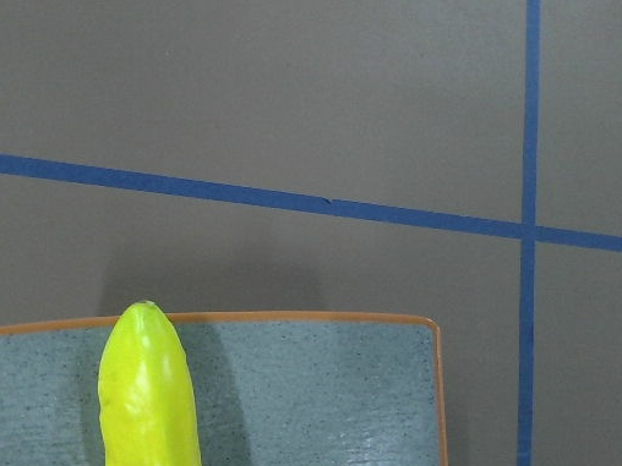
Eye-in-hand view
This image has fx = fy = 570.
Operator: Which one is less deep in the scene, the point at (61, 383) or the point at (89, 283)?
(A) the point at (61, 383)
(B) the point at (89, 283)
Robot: A
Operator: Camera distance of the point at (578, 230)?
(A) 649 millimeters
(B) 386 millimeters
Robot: B
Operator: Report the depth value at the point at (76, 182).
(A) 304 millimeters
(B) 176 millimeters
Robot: A
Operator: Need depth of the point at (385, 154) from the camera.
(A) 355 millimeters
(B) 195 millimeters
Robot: A
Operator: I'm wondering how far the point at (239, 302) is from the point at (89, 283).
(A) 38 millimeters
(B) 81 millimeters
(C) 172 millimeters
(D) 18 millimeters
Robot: B
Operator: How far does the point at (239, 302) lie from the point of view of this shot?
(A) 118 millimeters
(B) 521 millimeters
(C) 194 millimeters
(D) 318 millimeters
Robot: D
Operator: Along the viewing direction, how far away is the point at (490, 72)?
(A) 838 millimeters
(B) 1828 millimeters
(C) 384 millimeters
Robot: C
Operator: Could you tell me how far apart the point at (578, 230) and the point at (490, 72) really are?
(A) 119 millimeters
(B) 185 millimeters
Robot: A
